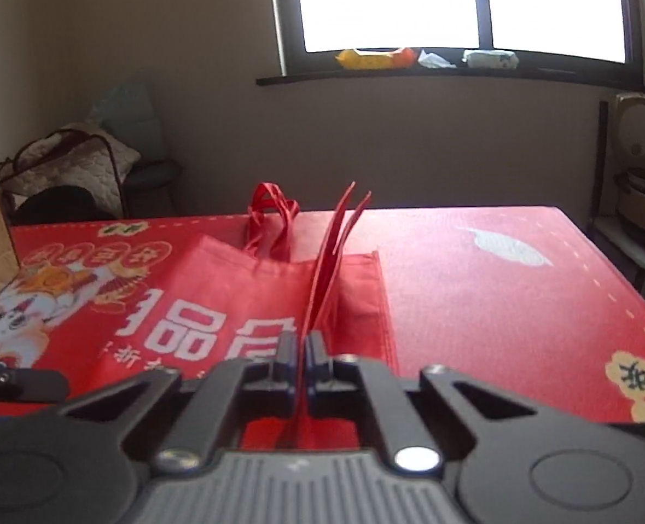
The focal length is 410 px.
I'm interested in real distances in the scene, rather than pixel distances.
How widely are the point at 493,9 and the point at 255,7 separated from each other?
850 millimetres

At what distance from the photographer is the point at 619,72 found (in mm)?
1068

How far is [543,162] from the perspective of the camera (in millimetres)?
1294

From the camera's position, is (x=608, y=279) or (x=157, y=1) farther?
(x=157, y=1)

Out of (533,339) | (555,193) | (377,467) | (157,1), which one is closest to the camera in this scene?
(377,467)

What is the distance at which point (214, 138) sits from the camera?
1293 mm

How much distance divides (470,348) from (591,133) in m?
1.423

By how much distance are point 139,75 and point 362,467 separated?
1464 mm

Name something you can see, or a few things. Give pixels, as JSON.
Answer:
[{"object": "bag", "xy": [206, 309]}]

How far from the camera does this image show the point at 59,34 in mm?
1098

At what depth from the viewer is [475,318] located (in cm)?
29.0

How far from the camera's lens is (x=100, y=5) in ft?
3.516

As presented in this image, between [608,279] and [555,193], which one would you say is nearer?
[608,279]

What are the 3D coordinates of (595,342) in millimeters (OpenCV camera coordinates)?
(197, 59, 240)

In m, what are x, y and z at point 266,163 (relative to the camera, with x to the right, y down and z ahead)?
(-0.188, -0.330, 1.330)

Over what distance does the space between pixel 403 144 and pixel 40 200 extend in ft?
3.692

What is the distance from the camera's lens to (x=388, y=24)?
122.3 cm

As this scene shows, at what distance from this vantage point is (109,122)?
3.940ft
